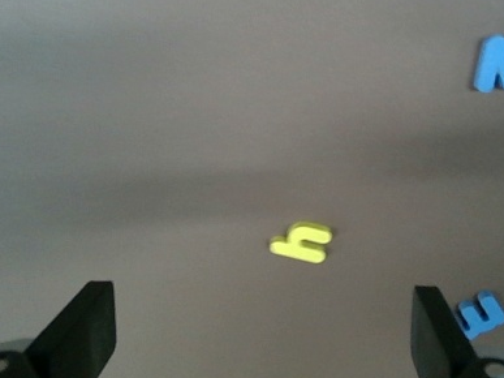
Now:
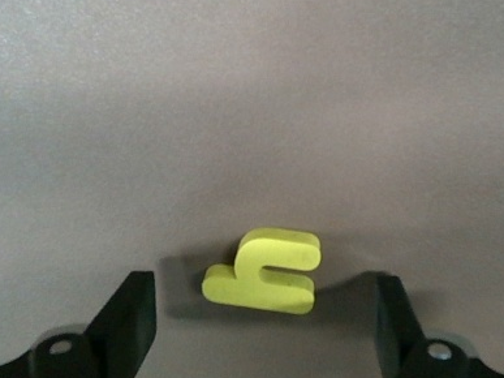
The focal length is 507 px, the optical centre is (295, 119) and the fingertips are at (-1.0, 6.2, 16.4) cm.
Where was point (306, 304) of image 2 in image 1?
[320, 258]
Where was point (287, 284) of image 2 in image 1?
[312, 249]
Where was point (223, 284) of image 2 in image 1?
[280, 246]
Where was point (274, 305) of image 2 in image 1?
[305, 257]
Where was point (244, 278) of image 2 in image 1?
[291, 244]
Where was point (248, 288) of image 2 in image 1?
[293, 249]
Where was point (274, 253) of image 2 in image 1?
[307, 234]
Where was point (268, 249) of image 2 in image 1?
[304, 232]
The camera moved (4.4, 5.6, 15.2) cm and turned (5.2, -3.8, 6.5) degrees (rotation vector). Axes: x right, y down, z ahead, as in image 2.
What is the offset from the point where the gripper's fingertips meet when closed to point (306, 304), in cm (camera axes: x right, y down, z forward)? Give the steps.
In image 1: (320, 258)
Lens distortion: small
With the camera's turn undone = (320, 258) rotated by (-5.2, 3.8, -6.5) degrees = (374, 304)
Parallax in x = 374 - 306 = 68 px
Pixels from centre = 374 - 295 = 79 px
Depth = (focal length * move right - pixels from centre * move ahead) / parallax = (507 * 4.4 - 79 * 15.2) / 68 = (2230.8 - 1200.8) / 68 = 1030 / 68 = 15.1 cm
Right of the camera = (x - centre x) * depth / focal length = (306 - 295) * 15.1 / 507 = 0.3 cm
Down from the camera = (y - centre y) * depth / focal length = (304 - 119) * 15.1 / 507 = 5.5 cm
Offset = (right, down, depth) - fingertips = (0.3, 5.5, 15.1) - (-1.0, 6.2, 16.4) = (1.3, -0.7, -1.3) cm
Between the fingers? yes
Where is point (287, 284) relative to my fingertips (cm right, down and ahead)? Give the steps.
In image 1: (312, 249)
Lens distortion: small
With the camera's turn undone = (312, 249) rotated by (-5.2, 3.8, -6.5) degrees = (364, 295)
Parallax in x = 364 - 287 = 77 px
Pixels from centre = 364 - 295 = 69 px
Depth = (focal length * move right - pixels from centre * move ahead) / parallax = (507 * 4.4 - 69 * 15.2) / 77 = (2230.8 - 1048.8) / 77 = 1182 / 77 = 15.4 cm
Right of the camera = (x - centre x) * depth / focal length = (287 - 295) * 15.4 / 507 = -0.2 cm
Down from the camera = (y - centre y) * depth / focal length = (284 - 119) * 15.4 / 507 = 5.0 cm
Offset = (right, down, depth) - fingertips = (-0.2, 5.0, 15.4) - (-1.0, 6.2, 16.4) = (0.8, -1.2, -1.0) cm
Between the fingers? maybe
